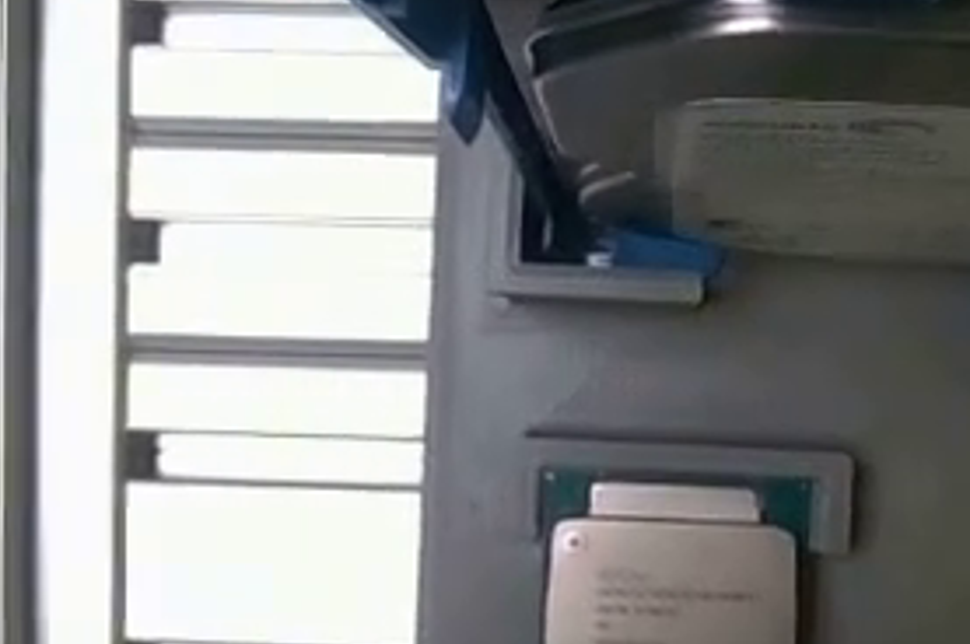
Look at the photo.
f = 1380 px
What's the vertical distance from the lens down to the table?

249 millimeters

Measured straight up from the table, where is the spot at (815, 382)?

0 millimeters

